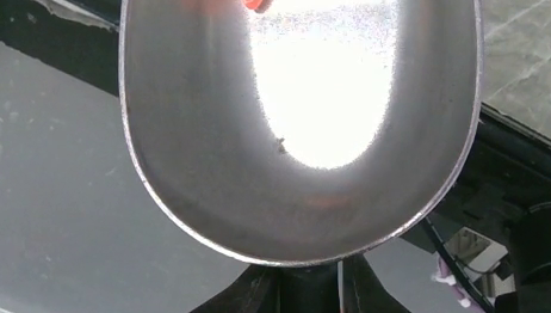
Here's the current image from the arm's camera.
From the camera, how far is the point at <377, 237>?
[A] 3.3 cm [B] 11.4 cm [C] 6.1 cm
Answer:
[B]
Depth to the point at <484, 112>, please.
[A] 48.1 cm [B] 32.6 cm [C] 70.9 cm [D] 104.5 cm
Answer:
[B]
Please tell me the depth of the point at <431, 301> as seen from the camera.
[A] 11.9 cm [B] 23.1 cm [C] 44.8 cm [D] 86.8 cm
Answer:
[C]
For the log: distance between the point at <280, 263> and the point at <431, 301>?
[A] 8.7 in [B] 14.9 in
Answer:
[B]
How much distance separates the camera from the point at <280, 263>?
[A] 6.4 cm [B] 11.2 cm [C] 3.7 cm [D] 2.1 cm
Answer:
[B]
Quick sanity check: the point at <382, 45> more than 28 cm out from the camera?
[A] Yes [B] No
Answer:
[B]
